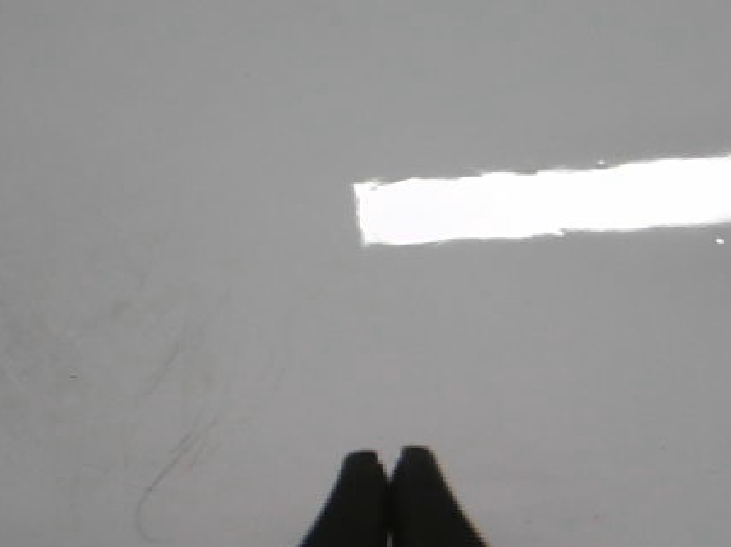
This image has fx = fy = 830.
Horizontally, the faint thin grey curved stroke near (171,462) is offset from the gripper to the left.
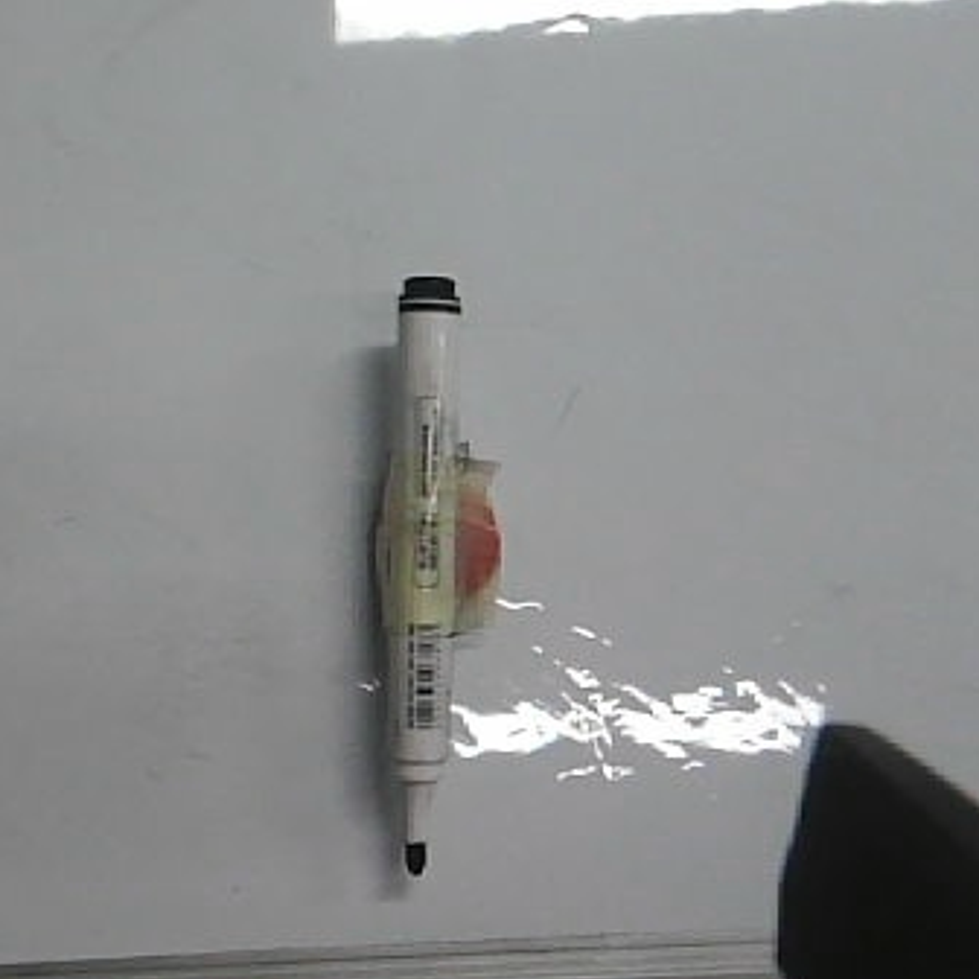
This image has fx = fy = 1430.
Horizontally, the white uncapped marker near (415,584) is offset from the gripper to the right.
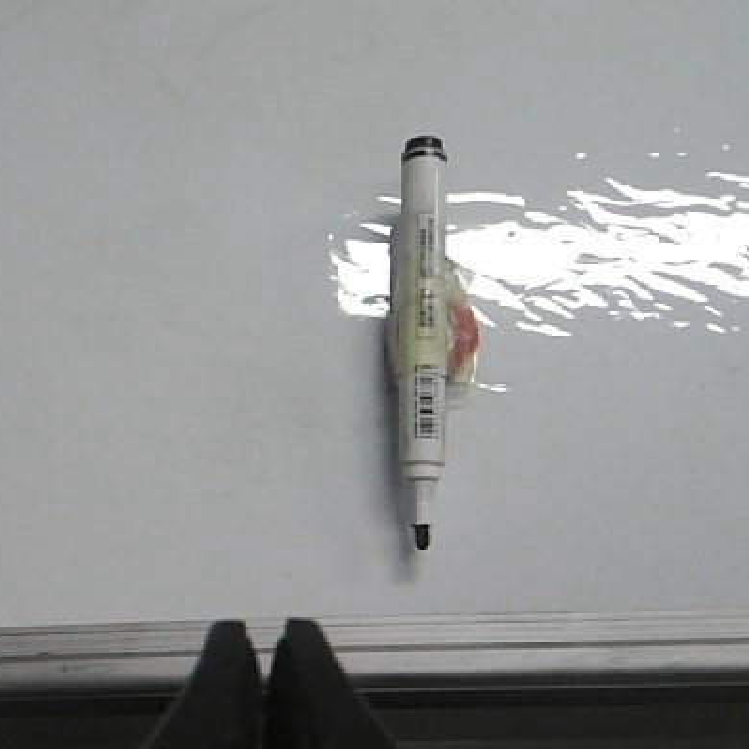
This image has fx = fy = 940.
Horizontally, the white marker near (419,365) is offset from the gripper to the right.
